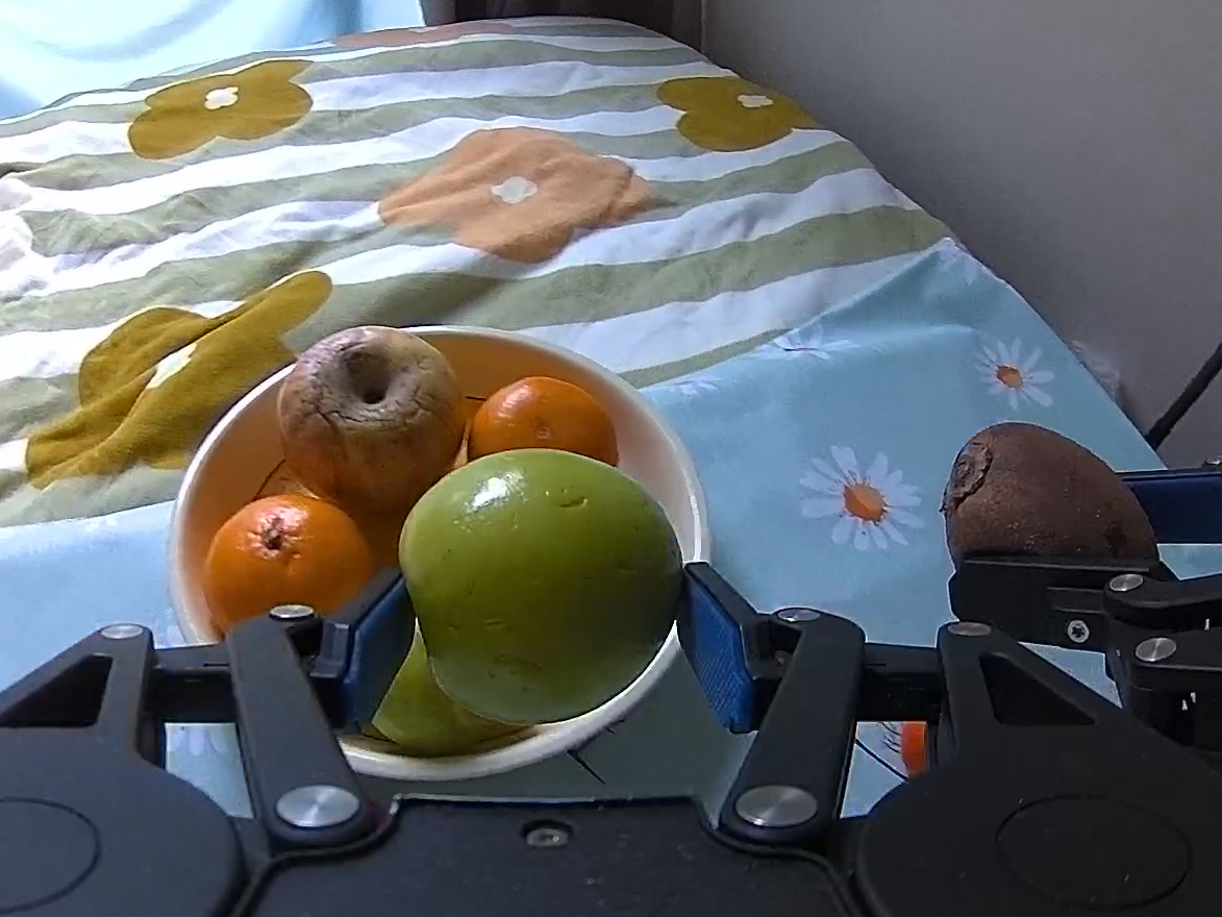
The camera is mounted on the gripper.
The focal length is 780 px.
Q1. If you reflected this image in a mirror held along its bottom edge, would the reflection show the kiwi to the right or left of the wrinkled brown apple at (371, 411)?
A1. right

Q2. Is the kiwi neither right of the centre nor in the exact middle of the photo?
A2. no

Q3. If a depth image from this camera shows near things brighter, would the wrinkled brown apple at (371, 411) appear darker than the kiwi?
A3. yes

